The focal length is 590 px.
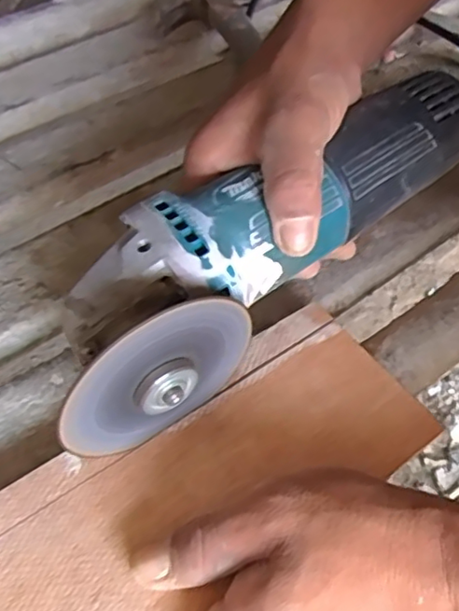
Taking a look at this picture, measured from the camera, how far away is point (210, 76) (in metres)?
0.51

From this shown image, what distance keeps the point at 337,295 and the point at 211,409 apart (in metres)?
0.12

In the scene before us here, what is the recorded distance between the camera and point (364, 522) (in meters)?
0.23

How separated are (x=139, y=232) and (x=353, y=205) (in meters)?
0.11

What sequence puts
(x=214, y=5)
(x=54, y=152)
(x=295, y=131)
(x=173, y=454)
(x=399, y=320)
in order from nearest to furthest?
(x=295, y=131) < (x=173, y=454) < (x=399, y=320) < (x=54, y=152) < (x=214, y=5)

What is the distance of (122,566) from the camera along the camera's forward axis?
0.830 ft

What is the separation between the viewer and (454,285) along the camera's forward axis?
0.36m

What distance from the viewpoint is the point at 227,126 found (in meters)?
0.28

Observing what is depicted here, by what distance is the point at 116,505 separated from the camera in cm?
27.0

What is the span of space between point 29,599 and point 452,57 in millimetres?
504

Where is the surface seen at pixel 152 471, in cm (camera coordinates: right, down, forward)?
(-3.7, 7.9, 28.0)

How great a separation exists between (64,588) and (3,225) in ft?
0.87

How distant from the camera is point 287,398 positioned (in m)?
0.30

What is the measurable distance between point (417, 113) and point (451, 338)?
12.7cm

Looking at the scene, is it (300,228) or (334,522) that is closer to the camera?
(334,522)

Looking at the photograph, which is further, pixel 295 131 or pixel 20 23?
pixel 20 23

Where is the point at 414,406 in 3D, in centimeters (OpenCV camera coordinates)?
(9.5, 5.1, 29.9)

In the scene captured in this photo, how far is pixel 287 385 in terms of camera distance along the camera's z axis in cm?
30.5

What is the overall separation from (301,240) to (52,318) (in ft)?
0.57

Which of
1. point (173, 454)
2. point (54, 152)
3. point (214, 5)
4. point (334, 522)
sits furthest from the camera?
point (214, 5)

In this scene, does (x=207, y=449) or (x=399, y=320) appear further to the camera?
(x=399, y=320)

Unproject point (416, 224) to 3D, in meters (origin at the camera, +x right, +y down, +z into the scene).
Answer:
(0.128, -0.055, 0.398)

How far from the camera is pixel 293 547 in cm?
22.4
